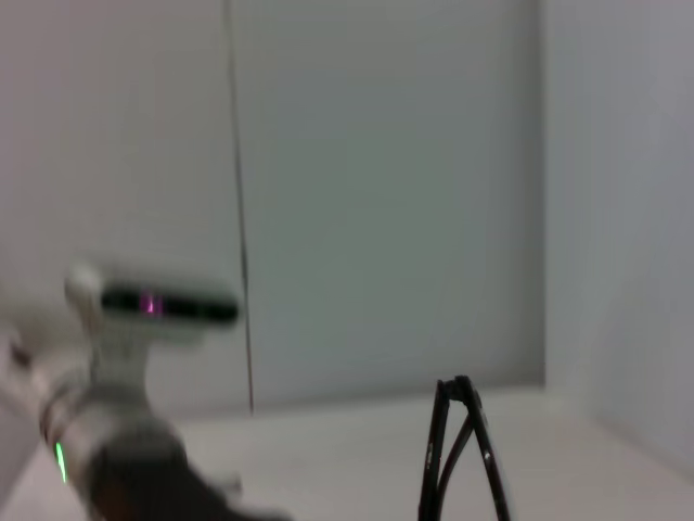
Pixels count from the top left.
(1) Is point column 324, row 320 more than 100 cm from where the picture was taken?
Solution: nope
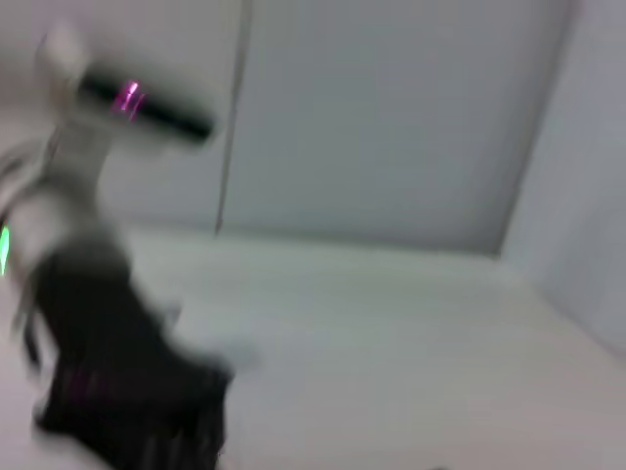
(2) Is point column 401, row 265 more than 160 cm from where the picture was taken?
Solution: nope
